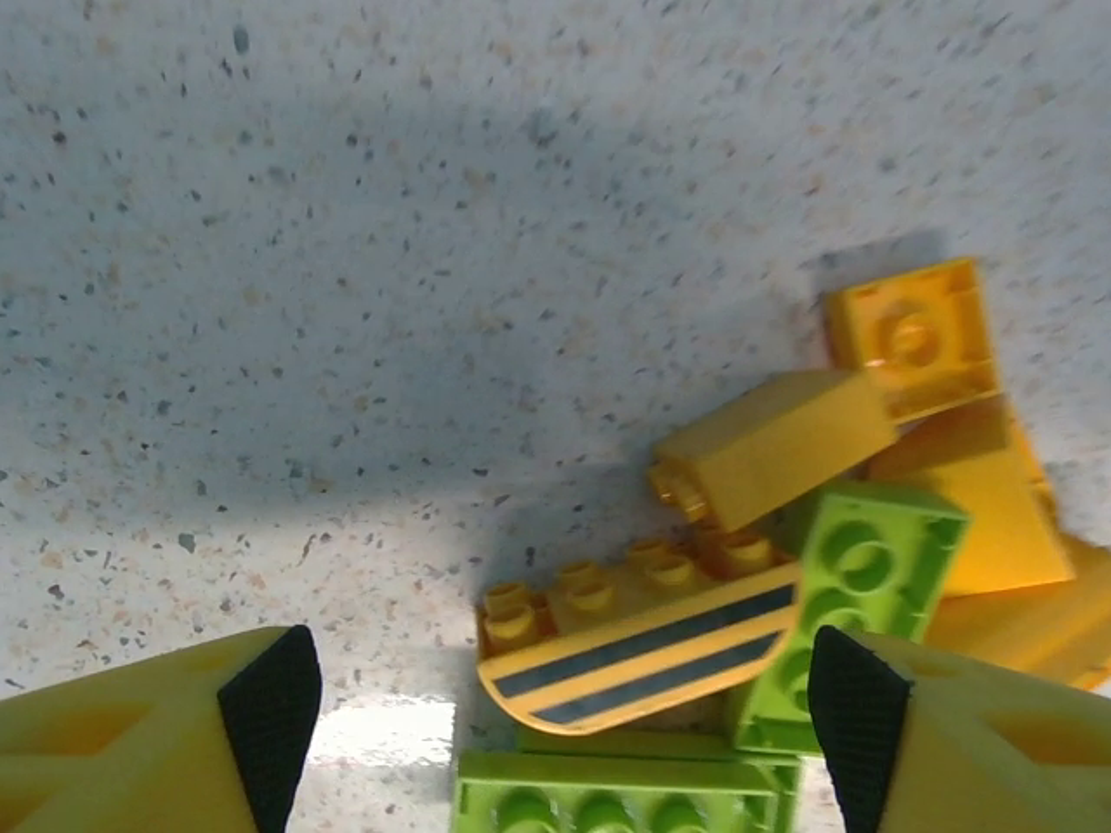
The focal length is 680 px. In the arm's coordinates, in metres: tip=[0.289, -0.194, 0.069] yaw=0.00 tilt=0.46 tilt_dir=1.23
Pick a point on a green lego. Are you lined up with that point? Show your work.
Green lego: pixel (507, 790)
Going straight down, the gripper lands at: (522, 559)
Gap right in the image ~ -0.005 m
Gap up in the image ~ -0.041 m
Image right, in the arm's axes = (cos(yaw), sin(yaw)) = (cos(0.00), sin(0.00)) = (1.000, 0.000)
Image up, in the arm's axes = (-sin(yaw), cos(yaw)) = (0.000, 1.000)
Move = gap right * image right + gap up * image up = -0.005 * (1.000, 0.000) + (-0.041) * (0.000, 1.000) = (-0.005, -0.041) m
Target = tip + move = (0.289, -0.194) + (-0.005, -0.041) = (0.284, -0.235) m
Length of the move = sqrt((-0.005)**2 + (-0.041)**2) = 0.041 m
Lined up (within 0.02 m)? 0.041 >= 0.02, so no
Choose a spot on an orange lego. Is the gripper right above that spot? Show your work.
Orange lego: pixel (912, 328)
Going straight down, the gripper lands at: (522, 559)
Gap right in the image ~ 0.085 m
Gap up in the image ~ 0.052 m
Image right, in the arm's axes = (cos(yaw), sin(yaw)) = (cos(0.00), sin(0.00)) = (1.000, 0.000)
Image up, in the arm's axes = (-sin(yaw), cos(yaw)) = (0.000, 1.000)
Move = gap right * image right + gap up * image up = 0.085 * (1.000, 0.000) + 0.052 * (0.000, 1.000) = (0.085, 0.052) m
Target = tip + move = (0.289, -0.194) + (0.085, 0.052) = (0.374, -0.142) m
Length of the move = sqrt(0.085**2 + 0.052**2) = 0.100 m
Lined up (within 0.02 m)? 0.100 >= 0.02, so no
